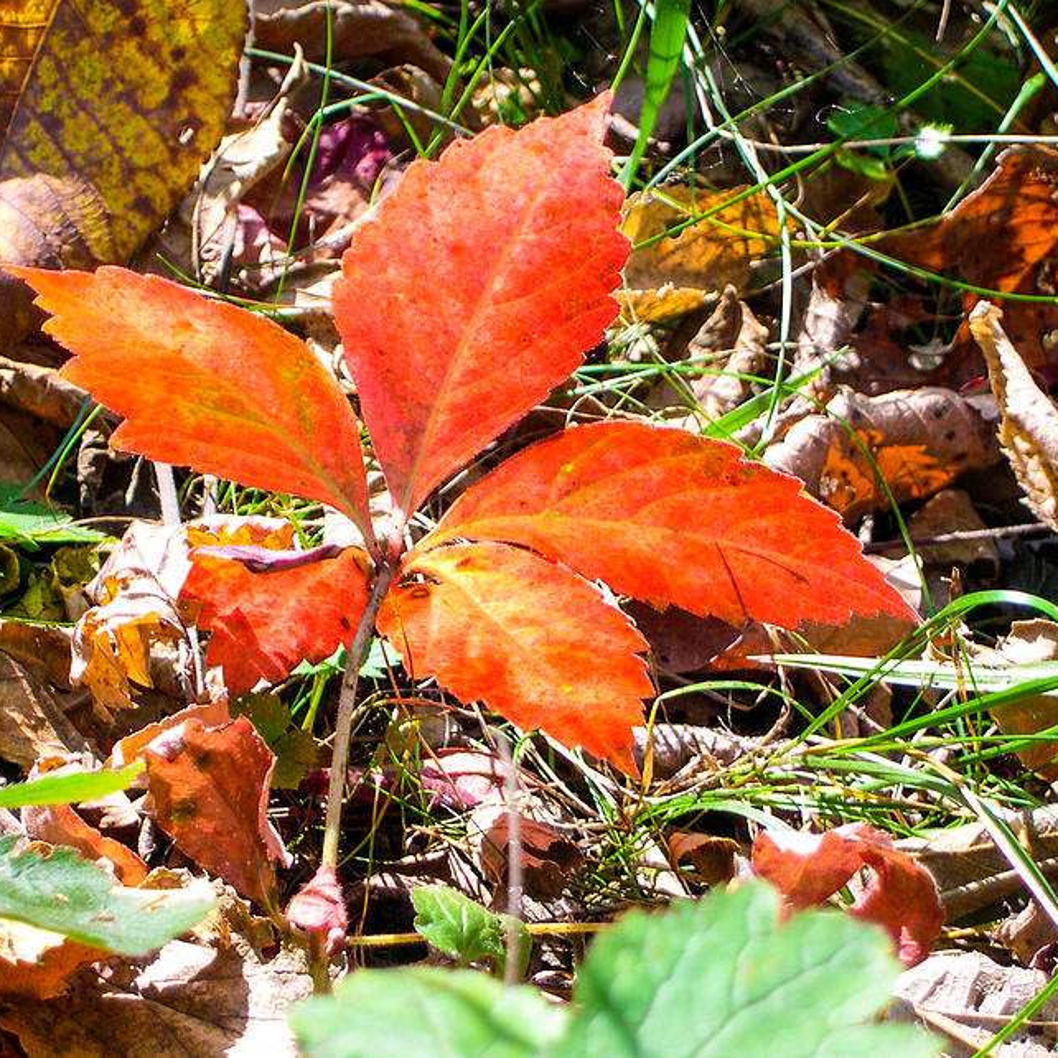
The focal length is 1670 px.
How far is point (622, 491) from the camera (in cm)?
21.7
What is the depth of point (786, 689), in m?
0.275
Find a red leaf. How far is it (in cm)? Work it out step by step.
Pixel: (674, 524)
Edges: (482, 480), (912, 613)
Apparent size = sqrt((912 - 482)^2 + (613 - 480)^2) = 450 px
Actual size: about 5.8 cm
Distance from the camera = focal length * actual size / apparent size = 1670 * 5.8 / 450 = 21.5 cm
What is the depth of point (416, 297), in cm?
21.8
